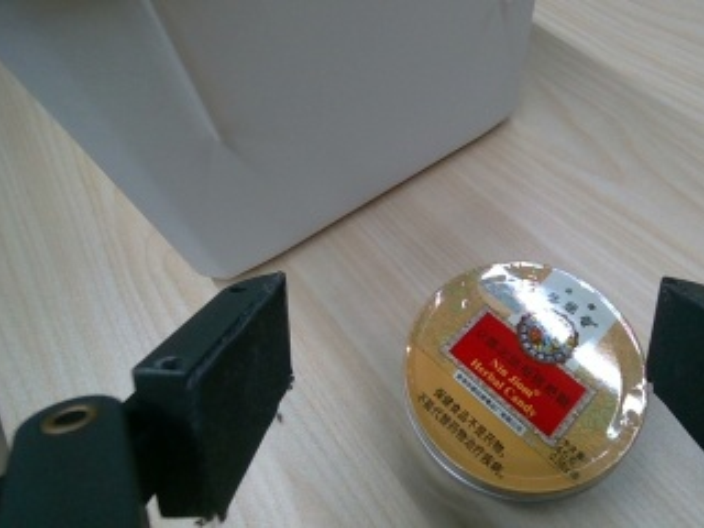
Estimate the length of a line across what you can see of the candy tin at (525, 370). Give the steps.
True size ≈ 6.9 cm
Endpoints: (525, 262), (525, 498)
Apparent size = 498 − 262 = 236 px
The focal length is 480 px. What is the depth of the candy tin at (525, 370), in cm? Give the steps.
Depth = focal length × true size / apparent size = 480 × 6.9 / 236 = 14.0 cm
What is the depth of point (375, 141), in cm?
17.3
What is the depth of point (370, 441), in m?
0.151
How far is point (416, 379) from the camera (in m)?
0.136
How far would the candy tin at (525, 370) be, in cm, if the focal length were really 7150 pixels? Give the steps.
Depth = focal length × true size / apparent size = 7150 × 6.9 / 236 = 209.0 cm
